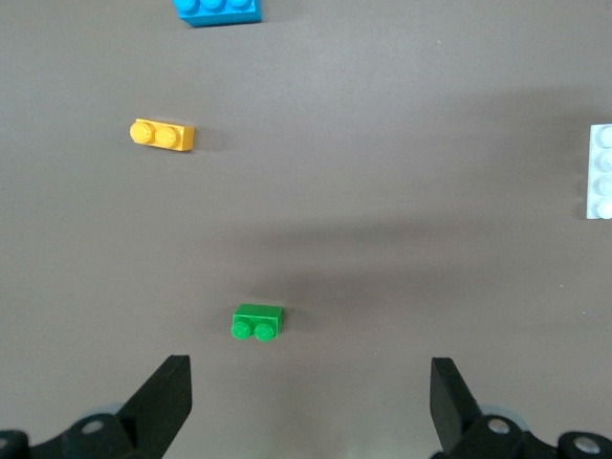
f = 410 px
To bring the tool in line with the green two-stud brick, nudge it left.
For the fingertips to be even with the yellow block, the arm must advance thirty-five centimetres.
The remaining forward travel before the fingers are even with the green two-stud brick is thirty-eight centimetres.
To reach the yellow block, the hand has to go left.
